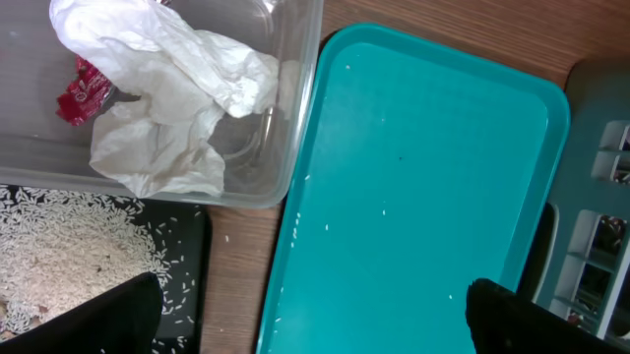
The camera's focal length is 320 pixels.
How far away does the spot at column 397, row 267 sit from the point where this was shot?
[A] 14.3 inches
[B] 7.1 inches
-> A
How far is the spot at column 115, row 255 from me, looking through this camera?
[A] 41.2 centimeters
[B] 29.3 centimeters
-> B
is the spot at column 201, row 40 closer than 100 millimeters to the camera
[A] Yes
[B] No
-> B
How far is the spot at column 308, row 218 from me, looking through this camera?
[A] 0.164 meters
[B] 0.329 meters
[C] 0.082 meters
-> B
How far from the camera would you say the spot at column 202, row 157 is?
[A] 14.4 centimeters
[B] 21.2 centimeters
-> B
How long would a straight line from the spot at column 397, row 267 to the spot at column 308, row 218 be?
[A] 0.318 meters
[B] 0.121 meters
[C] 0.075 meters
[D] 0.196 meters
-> B
